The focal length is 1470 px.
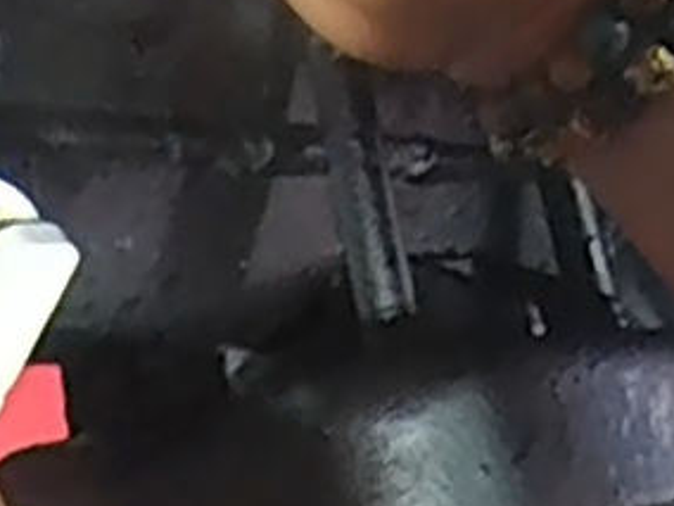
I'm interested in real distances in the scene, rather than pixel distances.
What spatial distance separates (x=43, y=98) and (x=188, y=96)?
0.037 meters

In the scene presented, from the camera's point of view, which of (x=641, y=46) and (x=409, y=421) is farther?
(x=409, y=421)

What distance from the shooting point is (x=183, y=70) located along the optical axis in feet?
1.028

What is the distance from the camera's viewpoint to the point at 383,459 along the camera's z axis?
0.282m

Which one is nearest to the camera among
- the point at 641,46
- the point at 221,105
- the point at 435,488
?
the point at 641,46

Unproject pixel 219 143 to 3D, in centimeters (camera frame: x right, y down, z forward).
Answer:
(-2.5, -2.4, 31.6)

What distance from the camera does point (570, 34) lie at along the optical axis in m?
0.240

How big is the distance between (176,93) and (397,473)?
9.3 centimetres

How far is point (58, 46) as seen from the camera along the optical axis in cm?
29.1

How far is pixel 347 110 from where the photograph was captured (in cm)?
32.1

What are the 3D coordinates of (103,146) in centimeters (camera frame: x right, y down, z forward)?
(-4.7, -2.1, 29.4)

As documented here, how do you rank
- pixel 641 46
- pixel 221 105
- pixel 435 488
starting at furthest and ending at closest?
1. pixel 221 105
2. pixel 435 488
3. pixel 641 46

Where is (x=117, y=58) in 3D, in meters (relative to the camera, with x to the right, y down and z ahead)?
(-0.045, -0.040, 0.302)

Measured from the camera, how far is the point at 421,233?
0.360 metres

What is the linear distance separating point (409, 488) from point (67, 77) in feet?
0.344

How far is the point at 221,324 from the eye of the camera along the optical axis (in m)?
0.318

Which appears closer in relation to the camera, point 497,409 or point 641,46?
point 641,46

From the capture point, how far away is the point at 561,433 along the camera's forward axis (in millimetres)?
299

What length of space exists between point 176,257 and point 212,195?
0.017 m

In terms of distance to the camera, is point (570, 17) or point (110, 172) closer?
point (570, 17)

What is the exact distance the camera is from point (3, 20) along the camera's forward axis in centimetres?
28.2

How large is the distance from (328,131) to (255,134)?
0.016 metres
